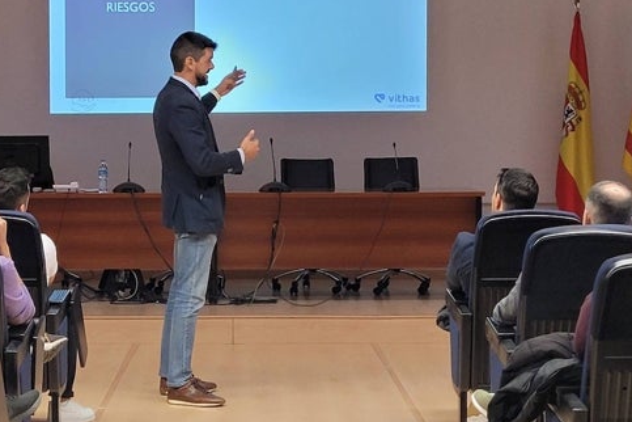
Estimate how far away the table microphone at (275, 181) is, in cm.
727.3
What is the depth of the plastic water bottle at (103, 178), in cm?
781.2
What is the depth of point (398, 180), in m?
7.352
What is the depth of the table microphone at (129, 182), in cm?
718.8
